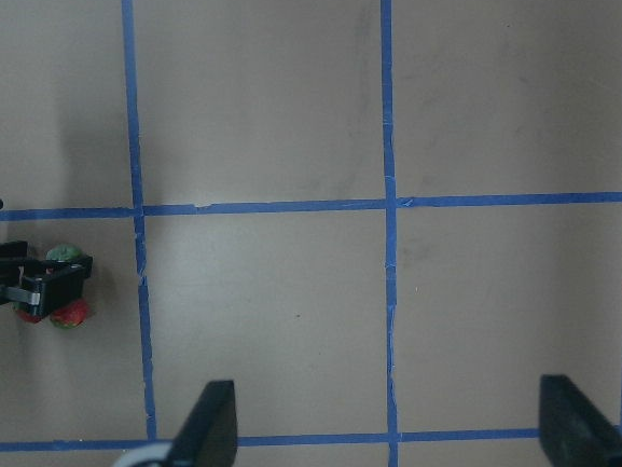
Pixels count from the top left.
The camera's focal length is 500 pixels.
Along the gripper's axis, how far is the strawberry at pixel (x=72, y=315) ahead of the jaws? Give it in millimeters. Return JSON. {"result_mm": 296}
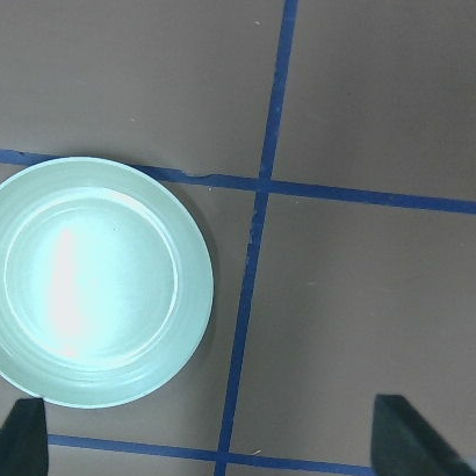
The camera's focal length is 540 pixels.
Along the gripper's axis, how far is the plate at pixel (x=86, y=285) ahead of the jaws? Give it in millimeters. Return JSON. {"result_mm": 274}
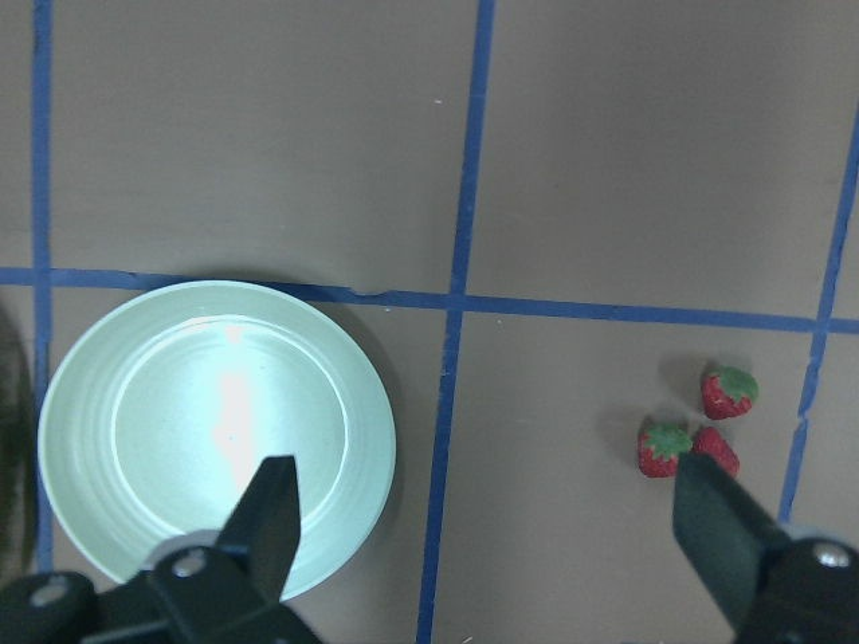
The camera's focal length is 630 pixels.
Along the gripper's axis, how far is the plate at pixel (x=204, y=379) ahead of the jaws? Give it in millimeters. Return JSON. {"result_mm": 201}
